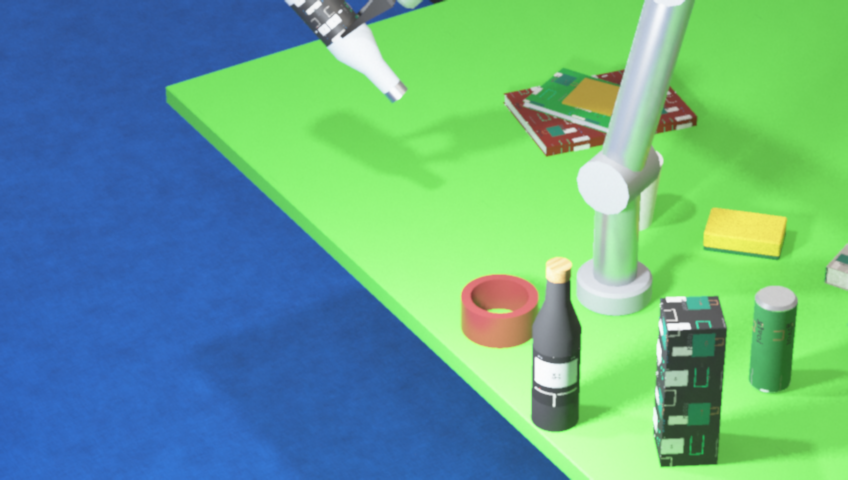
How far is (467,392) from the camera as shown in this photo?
4.696 metres

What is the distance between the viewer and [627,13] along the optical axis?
4.115m

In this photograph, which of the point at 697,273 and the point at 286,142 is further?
the point at 286,142

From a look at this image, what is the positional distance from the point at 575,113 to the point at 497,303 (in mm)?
475

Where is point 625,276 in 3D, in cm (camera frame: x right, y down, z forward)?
(26.4, 4.8, 342.0)

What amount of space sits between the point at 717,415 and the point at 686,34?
3.515 ft

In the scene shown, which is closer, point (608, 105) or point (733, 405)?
point (733, 405)

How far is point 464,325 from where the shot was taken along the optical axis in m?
3.388

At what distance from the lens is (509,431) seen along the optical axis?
460.1 cm

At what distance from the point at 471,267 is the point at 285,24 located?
7.840ft

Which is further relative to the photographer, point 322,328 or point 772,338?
point 322,328

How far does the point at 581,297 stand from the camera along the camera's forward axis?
3444mm

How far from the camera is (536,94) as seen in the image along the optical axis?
12.657 feet

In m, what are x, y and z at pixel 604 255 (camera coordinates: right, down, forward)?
(0.235, 0.020, 3.405)

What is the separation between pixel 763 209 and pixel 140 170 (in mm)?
1986

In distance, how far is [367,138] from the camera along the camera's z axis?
3.806 metres

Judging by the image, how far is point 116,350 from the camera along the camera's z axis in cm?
480.8
